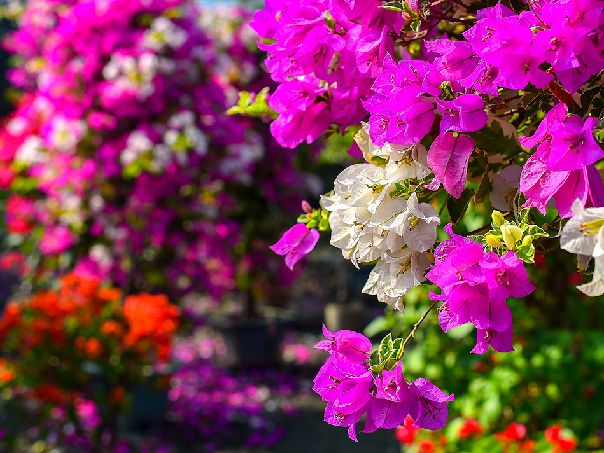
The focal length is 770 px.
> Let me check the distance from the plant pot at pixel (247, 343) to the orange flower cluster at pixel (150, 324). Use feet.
About 3.8 feet.
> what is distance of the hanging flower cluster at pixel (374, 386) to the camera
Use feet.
About 1.6 feet.
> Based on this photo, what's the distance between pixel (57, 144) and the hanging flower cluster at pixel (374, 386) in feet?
About 6.2 feet.
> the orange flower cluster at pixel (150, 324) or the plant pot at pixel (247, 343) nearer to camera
The orange flower cluster.
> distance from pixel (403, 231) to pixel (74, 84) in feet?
About 6.3 feet.
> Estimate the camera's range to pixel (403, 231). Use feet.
About 1.6 feet.
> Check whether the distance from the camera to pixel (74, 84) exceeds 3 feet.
Yep.
